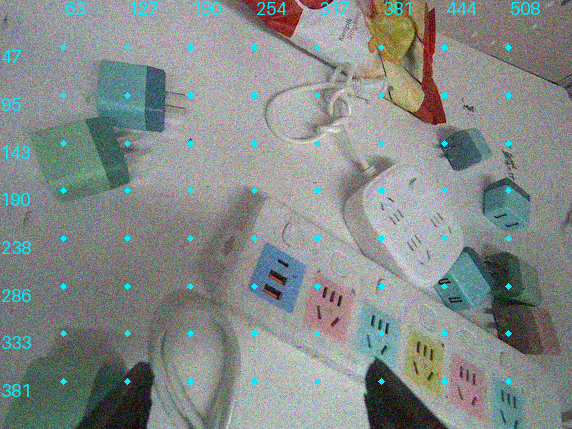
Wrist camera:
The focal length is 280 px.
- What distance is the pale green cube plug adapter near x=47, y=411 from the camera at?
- 0.117 m
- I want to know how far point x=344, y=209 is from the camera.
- 0.274 m
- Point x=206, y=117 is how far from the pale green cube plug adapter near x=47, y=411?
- 0.210 m
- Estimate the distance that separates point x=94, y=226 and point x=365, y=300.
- 0.198 m
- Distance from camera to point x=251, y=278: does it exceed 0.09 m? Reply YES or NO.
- YES
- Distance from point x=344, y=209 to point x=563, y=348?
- 0.296 m
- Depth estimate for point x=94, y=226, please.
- 0.176 m
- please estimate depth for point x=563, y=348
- 0.343 m
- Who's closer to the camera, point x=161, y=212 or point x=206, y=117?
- Point x=161, y=212
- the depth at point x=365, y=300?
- 0.217 m
